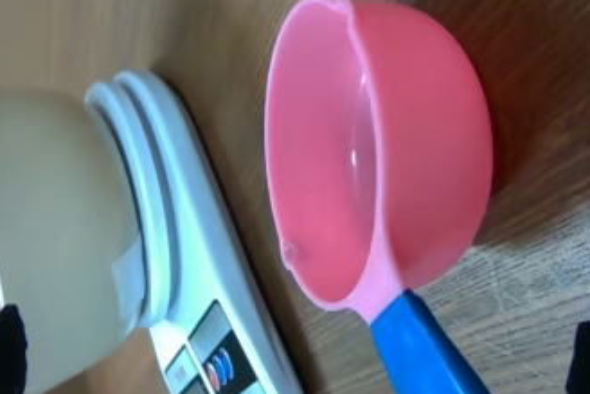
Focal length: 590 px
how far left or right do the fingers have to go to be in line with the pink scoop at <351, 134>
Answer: 0.012 m right
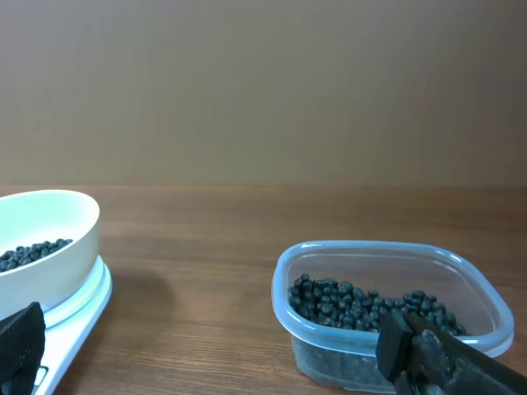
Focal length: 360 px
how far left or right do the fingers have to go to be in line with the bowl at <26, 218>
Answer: 0.221 m left
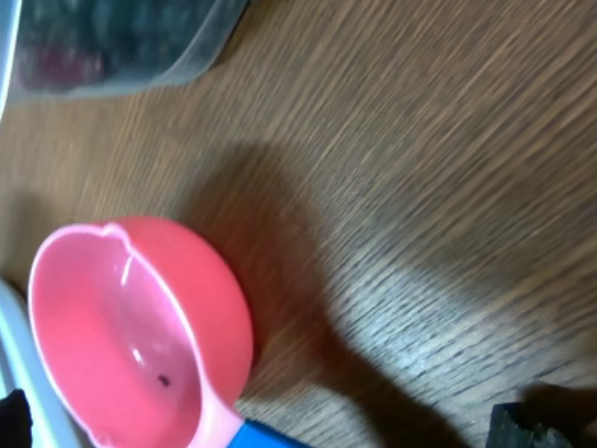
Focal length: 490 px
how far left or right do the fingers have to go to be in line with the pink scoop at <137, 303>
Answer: 0.046 m left
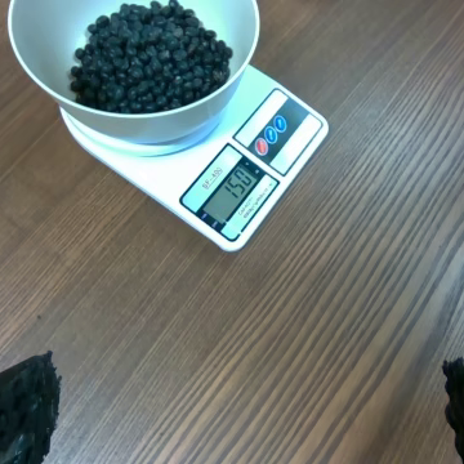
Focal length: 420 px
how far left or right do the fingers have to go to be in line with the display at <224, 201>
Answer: 0.030 m left
